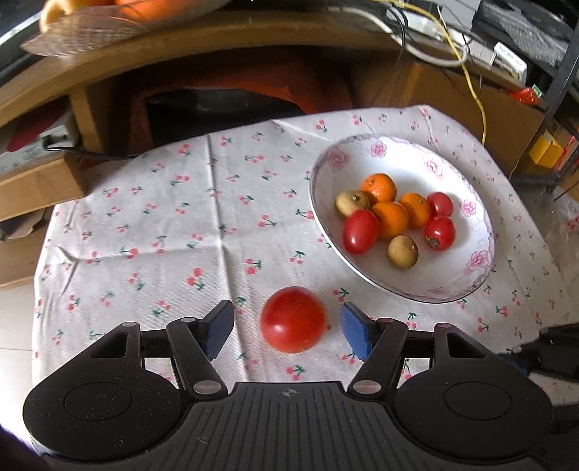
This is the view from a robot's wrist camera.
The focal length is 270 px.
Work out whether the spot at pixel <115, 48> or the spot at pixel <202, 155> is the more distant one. The spot at pixel <202, 155> is more distant.
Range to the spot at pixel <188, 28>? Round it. The depth is 17 centimeters.
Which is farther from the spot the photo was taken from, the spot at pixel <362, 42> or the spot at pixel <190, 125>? The spot at pixel <190, 125>.
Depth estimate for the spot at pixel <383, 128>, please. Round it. Roughly 30 centimeters from the viewpoint.
